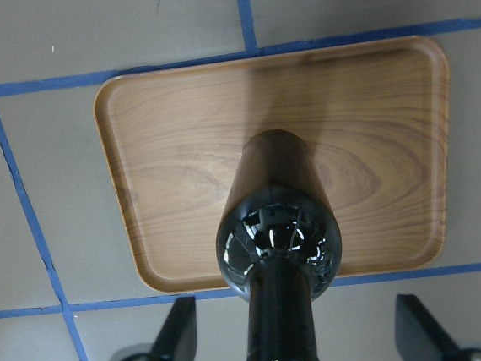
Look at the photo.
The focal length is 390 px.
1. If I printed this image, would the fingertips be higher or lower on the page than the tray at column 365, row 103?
lower
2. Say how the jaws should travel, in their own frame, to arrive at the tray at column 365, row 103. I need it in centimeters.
right: 7.6 / up: 9.5 / forward: 20.0
